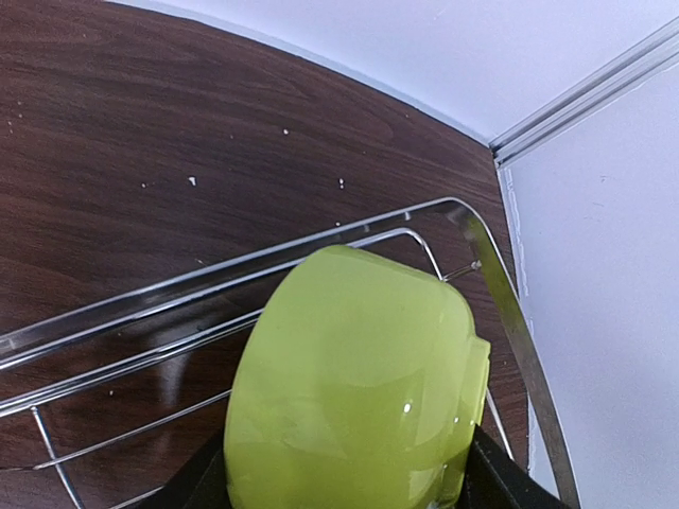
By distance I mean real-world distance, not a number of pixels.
distance from the spot at (366, 94) to the spot at (219, 92)?
Answer: 14.8 centimeters.
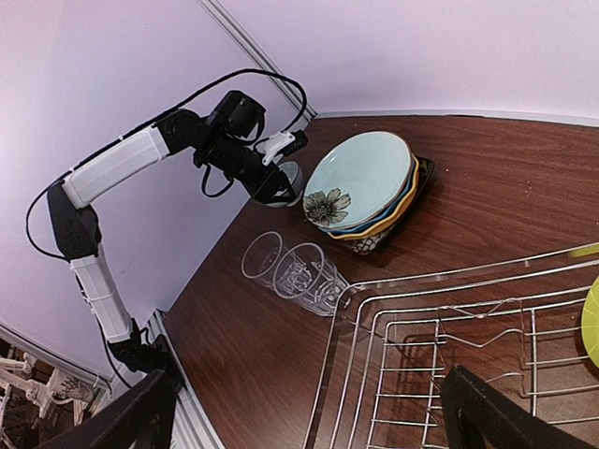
distance from the spot at (450, 301) to the spot at (189, 227)?
Answer: 65.7 centimeters.
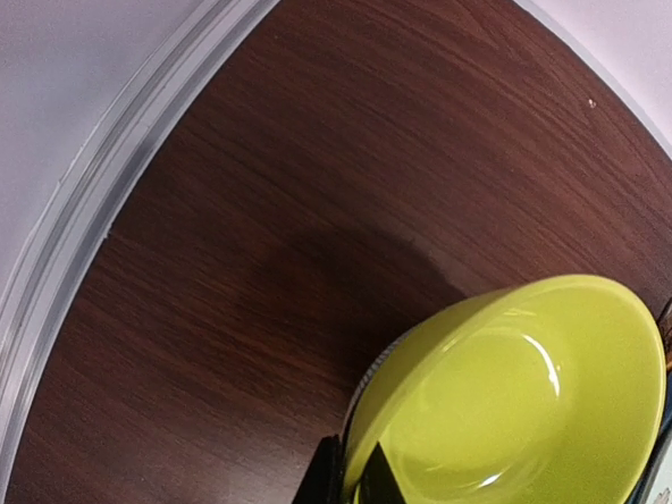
distance from the spot at (350, 14) to the spot at (453, 143)?
Answer: 9.4 centimeters.
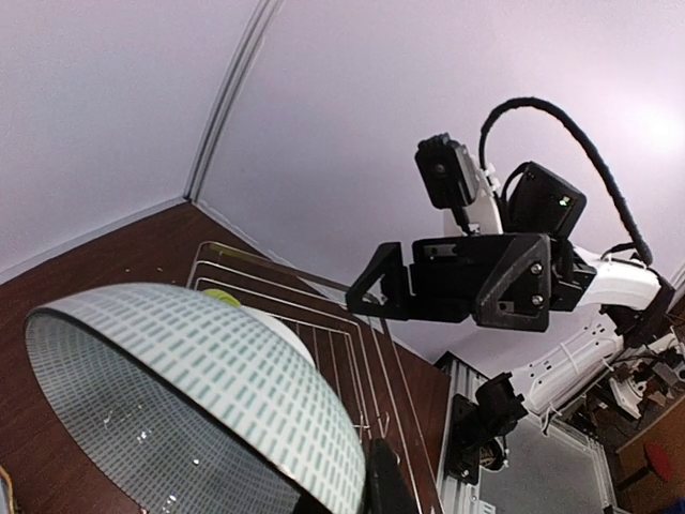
distance from the spot at (115, 438) to the spot at (244, 441)?
Answer: 8.0 centimeters.
